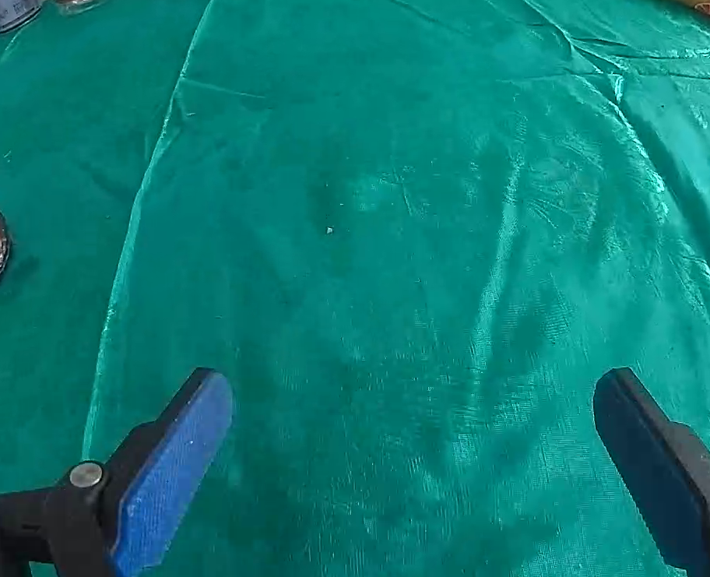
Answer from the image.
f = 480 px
- how far away is pixel [341, 507] from the camera in this shot
- 12.6 cm
- Say the depth of pixel [338, 207].
- 18.6 cm
- Find out if pixel [656, 1] is farther than 20 cm from the camera
True or false?
- true
- distance camera pixel [339, 47]
- 25.5 cm
- Check which of pixel [626, 264] and pixel [337, 80] is farther from the camera.
- pixel [337, 80]
- What is the depth value of pixel [630, 179]?
- 18.3 cm
- For the log: distance between pixel [338, 207] and pixel [626, 264]?
- 11.4 cm
